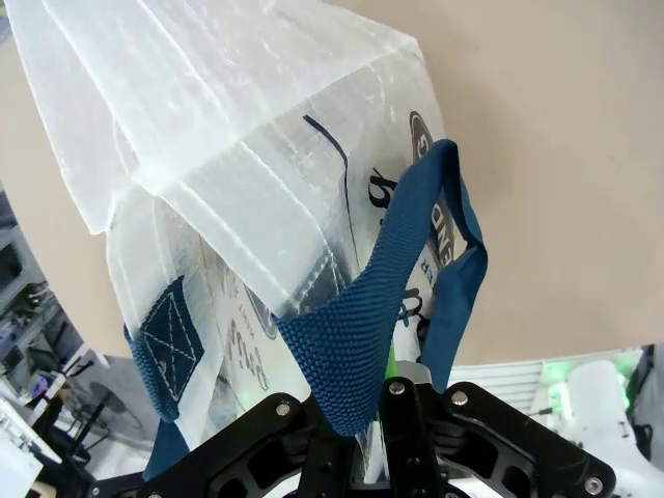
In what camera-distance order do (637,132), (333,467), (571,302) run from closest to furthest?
(333,467) → (637,132) → (571,302)

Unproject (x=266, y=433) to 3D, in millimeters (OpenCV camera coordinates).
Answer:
(-15, 43, 87)

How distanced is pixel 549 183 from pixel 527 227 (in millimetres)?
52

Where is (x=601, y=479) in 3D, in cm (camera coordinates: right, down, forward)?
(6.4, 5.1, 6.0)

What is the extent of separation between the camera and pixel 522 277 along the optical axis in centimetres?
37.5

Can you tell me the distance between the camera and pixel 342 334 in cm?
8.8

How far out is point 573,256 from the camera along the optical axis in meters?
0.350

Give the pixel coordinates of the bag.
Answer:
[229, 145]

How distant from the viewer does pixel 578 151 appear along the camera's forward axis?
0.992 ft

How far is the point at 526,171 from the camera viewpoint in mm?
326

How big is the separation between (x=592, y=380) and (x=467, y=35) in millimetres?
713

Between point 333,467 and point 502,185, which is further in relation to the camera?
point 502,185

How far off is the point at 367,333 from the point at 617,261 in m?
0.401

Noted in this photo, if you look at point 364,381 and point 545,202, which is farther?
point 545,202

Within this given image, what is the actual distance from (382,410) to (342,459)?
0.064ft

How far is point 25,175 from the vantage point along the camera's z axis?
1.558ft

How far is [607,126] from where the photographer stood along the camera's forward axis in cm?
28.1

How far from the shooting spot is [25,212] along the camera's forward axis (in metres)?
0.512

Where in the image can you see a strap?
(399, 281)
